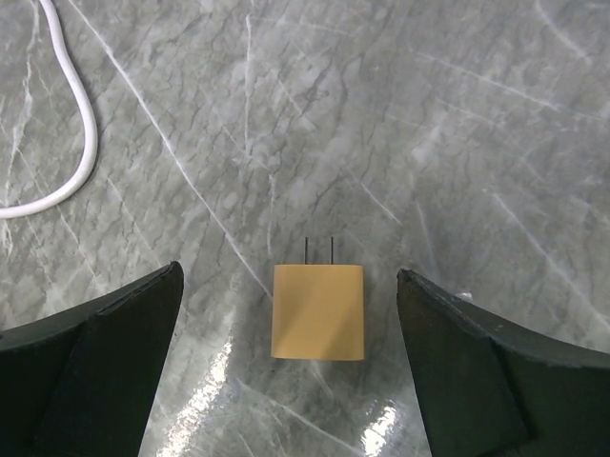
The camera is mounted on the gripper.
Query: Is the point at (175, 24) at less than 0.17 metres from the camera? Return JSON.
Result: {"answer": false}
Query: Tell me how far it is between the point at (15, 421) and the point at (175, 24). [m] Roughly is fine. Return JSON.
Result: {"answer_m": 0.24}
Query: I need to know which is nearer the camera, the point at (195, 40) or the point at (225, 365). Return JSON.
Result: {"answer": "point at (225, 365)"}
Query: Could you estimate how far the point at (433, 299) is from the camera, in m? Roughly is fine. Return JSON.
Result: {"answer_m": 0.11}
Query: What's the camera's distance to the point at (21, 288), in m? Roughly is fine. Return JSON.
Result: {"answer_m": 0.21}
